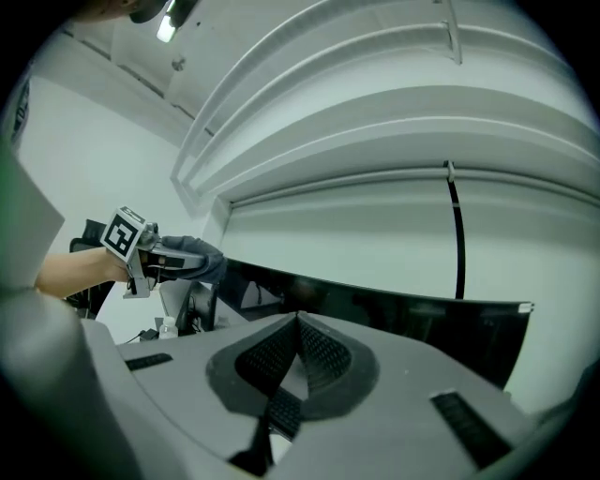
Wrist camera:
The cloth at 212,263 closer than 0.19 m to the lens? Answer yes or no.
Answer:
no
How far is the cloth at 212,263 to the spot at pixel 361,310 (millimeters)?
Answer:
roughly 286 mm
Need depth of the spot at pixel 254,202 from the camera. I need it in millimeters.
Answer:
roughly 1191 mm
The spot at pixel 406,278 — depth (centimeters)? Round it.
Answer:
roughly 46 cm
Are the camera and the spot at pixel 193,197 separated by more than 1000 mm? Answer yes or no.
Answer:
yes
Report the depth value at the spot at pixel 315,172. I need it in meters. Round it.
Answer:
roughly 0.77 m
